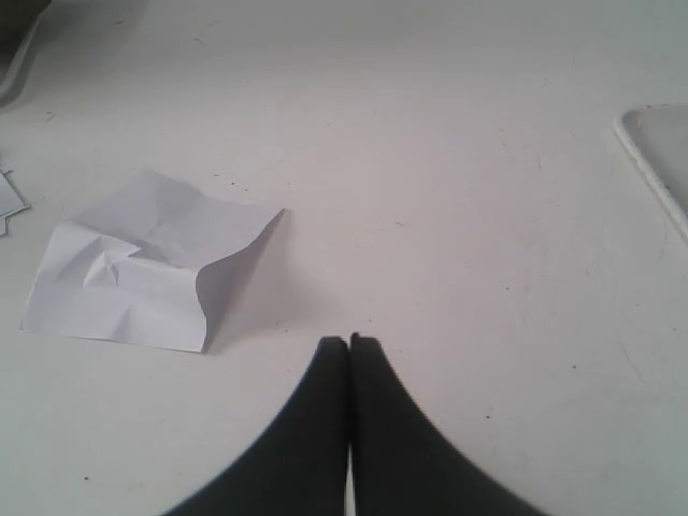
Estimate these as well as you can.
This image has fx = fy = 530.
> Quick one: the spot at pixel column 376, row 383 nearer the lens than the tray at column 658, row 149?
Yes
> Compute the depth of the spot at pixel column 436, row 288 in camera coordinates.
30.0 cm
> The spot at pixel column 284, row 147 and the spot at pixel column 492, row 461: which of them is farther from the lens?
The spot at pixel column 284, row 147
